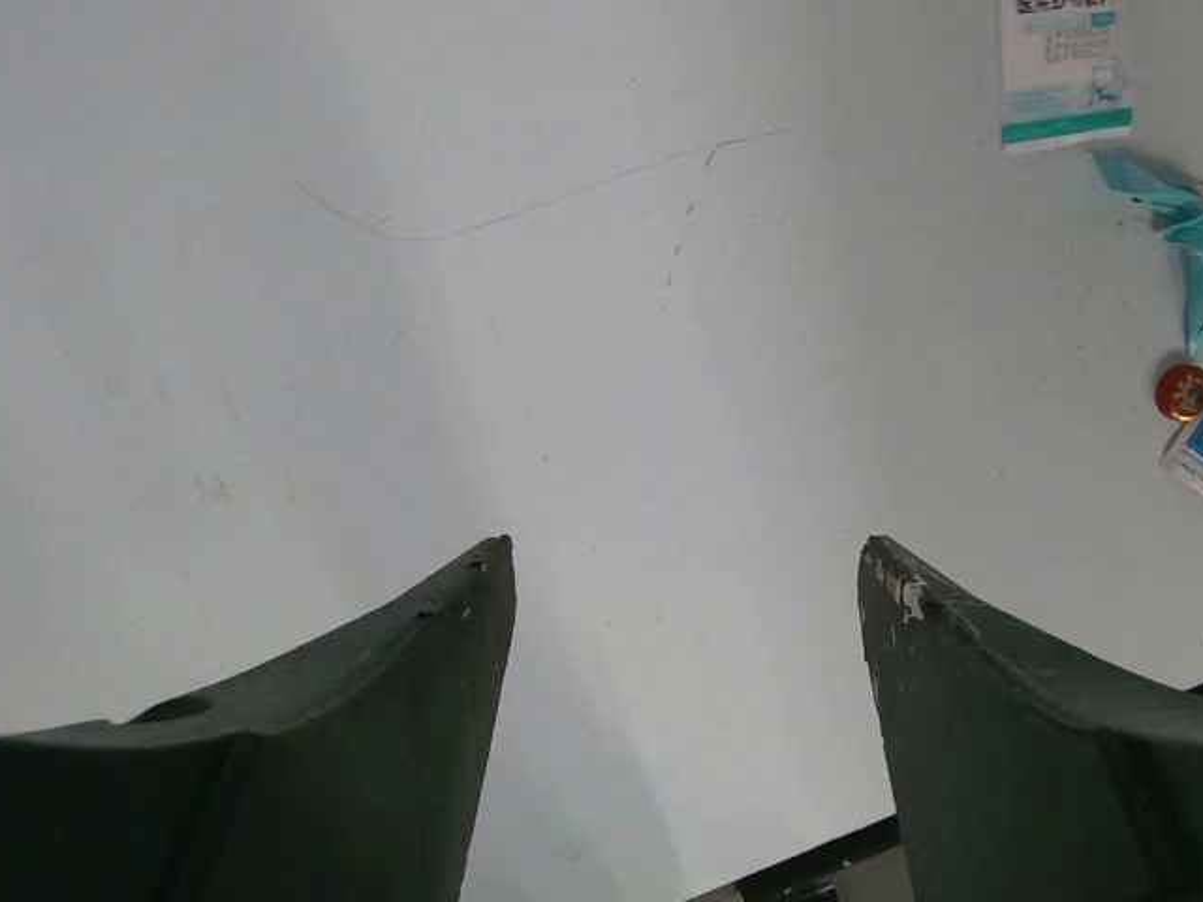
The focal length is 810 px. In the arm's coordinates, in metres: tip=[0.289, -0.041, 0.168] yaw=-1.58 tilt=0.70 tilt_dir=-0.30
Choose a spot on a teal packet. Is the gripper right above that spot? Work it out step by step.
Teal packet: at (1192, 230)
Where the gripper would land: (584, 418)
Gap right in the picture: about 0.259 m
Gap up in the picture: about 0.071 m
Picture right, in the arm's axes = (cos(yaw), sin(yaw)) = (cos(-1.58), sin(-1.58)) = (-0.009, -1.000)
Picture up, in the arm's axes = (-sin(yaw), cos(yaw)) = (1.000, -0.009)
Move = gap right * picture right + gap up * picture up = 0.259 * (-0.009, -1.000) + 0.071 * (1.000, -0.009) = (0.069, -0.260) m
Target = tip + move = (0.289, -0.041) + (0.069, -0.260) = (0.358, -0.301) m
Length of the move = sqrt(0.069^2 + (-0.260)^2) = 0.269 m
Lined up (within 0.02 m)? 0.269 >= 0.02, so no
